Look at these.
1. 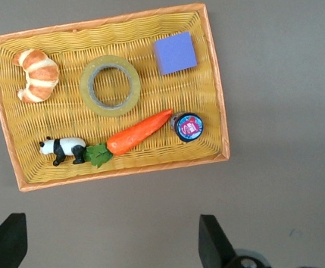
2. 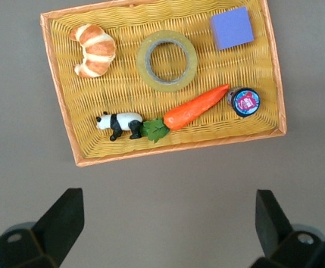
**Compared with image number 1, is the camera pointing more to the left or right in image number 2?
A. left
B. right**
A

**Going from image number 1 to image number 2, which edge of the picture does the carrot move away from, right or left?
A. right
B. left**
B

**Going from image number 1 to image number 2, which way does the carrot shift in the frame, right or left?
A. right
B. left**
A

